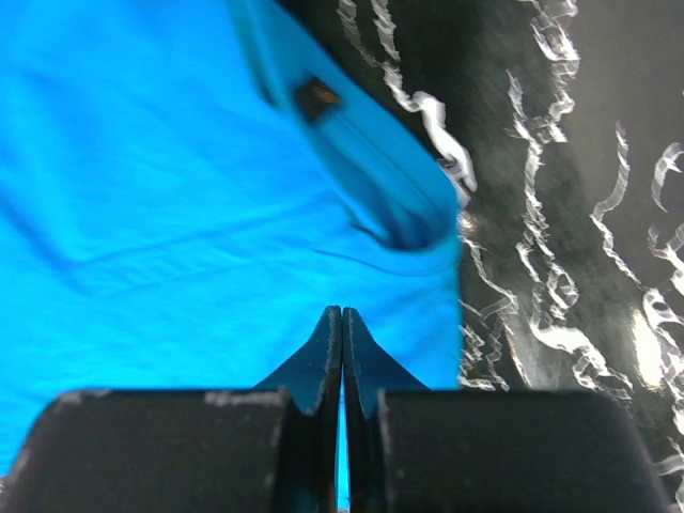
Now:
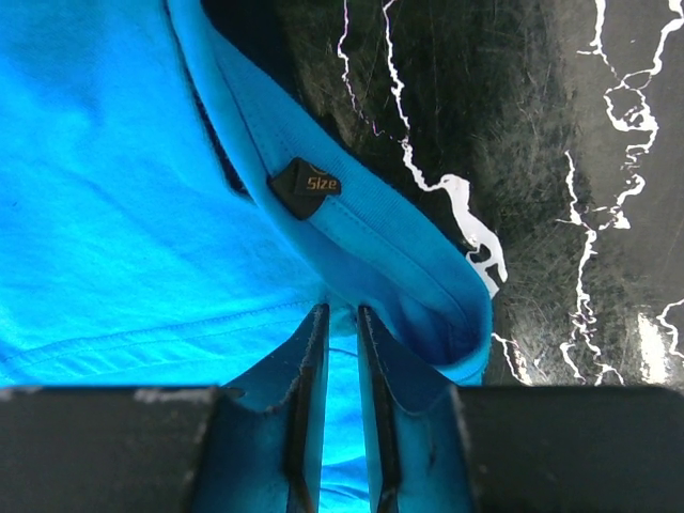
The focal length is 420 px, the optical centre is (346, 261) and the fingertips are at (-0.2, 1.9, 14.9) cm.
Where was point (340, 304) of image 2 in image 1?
[343, 210]
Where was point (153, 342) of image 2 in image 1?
[188, 251]
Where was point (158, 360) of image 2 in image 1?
[191, 269]
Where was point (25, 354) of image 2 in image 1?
[80, 265]
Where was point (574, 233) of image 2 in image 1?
[524, 147]
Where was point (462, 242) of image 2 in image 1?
[438, 156]
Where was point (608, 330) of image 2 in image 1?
[559, 235]
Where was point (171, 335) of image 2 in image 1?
[201, 244]
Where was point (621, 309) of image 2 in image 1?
[566, 215]
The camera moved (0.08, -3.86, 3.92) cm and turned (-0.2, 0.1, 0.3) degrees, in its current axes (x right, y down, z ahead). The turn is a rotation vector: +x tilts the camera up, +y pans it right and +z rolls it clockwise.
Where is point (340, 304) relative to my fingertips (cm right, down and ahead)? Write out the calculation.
In image 1: (343, 210)
Lens distortion: small
Corrected for the turn = (343, 210) rotated by (0.2, -0.1, -0.3) degrees = (342, 209)
Shift in y = 209 - 304 = -95 px
Pixels from centre = 209 - 261 = -52 px
Depth = (focal length · move down - pixels from centre · move ahead) / shift = (420 · (-3.86) - (-52) · 3.92) / (-95) = (-1621.2 - (-203.84)) / (-95) = -1417.36 / (-95) = 14.9 cm
Right of the camera = (x - centre x) · depth / focal length = (340 - 346) · 14.9 / 420 = -0.2 cm
Down from the camera = (y - centre y) · depth / focal length = (304 - 261) · 14.9 / 420 = 1.5 cm
From the fingertips = (right, down, depth) - fingertips = (-0.2, 1.5, 14.9) - (-0.2, 1.9, 14.9) = (0.0, -0.4, 0.0) cm
Would the fingertips close on that exact spot? yes
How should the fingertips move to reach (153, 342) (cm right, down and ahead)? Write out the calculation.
In image 1: (188, 251)
Lens distortion: small
Corrected for the turn = (188, 251) rotated by (0.2, -0.1, -0.3) degrees = (187, 250)
Shift in y = 250 - 342 = -92 px
Pixels from centre = 250 - 261 = -11 px
Depth = (focal length · move down - pixels from centre · move ahead) / shift = (420 · (-3.86) - (-11) · 3.92) / (-92) = (-1621.2 - (-43.12)) / (-92) = -1578.08 / (-92) = 17.2 cm
Right of the camera = (x - centre x) · depth / focal length = (153 - 346) · 17.2 / 420 = -7.9 cm
Down from the camera = (y - centre y) · depth / focal length = (342 - 261) · 17.2 / 420 = 3.3 cm
From the fingertips = (right, down, depth) - fingertips = (-7.9, 3.3, 17.2) - (-0.2, 1.9, 14.9) = (-7.7, 1.4, 2.3) cm
Would the fingertips close on that exact spot? no
